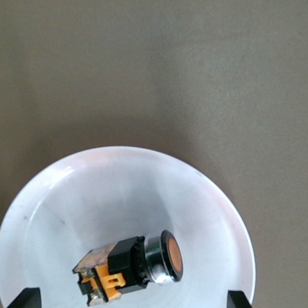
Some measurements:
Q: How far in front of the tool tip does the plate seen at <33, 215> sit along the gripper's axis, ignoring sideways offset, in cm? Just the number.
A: 7
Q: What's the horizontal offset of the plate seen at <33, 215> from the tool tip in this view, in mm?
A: left 81
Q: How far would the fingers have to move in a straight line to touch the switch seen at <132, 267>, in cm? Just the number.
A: 4
